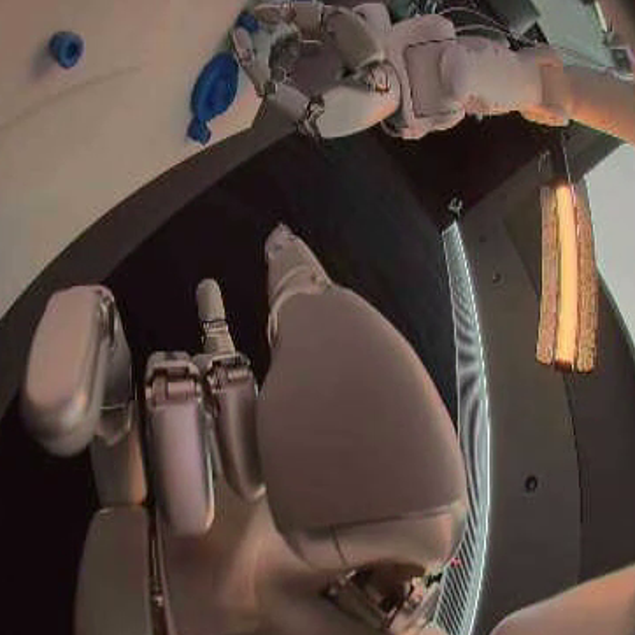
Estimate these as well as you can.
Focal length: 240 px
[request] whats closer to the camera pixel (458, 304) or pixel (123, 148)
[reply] pixel (123, 148)
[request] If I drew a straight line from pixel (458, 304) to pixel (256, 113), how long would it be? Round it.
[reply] about 256 cm
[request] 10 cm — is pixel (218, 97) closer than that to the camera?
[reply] no
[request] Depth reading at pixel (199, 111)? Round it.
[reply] about 18 cm
